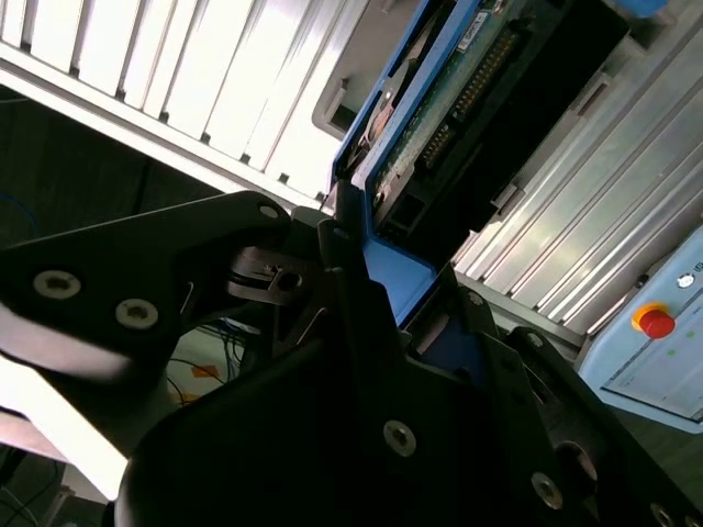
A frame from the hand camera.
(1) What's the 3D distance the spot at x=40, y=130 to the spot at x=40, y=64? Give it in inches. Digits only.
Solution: 42.4
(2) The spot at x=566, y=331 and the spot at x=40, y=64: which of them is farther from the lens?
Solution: spot at x=566, y=331
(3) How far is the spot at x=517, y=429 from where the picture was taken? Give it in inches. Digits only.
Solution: 3.1
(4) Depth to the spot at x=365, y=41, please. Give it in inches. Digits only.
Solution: 13.8
